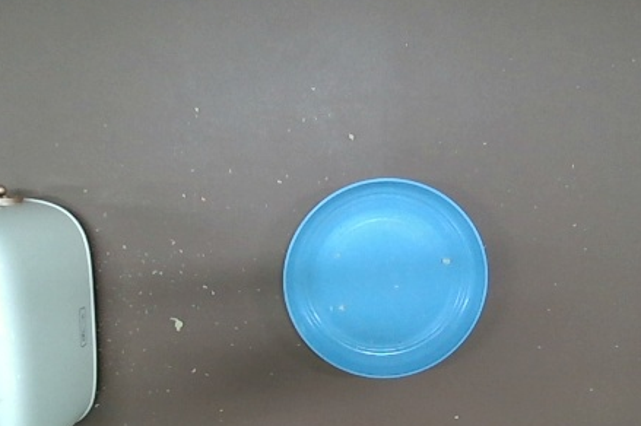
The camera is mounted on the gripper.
Input: Suppose a robot must pull the toaster, not push it, so it ends up further off-centre in the image. Which side of the toaster should the gripper hold, right or left? Format: JSON
Output: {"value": "left"}
Input: For a narrow frame that holds only half the photo, right or left, which half should go in so the toaster is excluded? Format: JSON
Output: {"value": "right"}
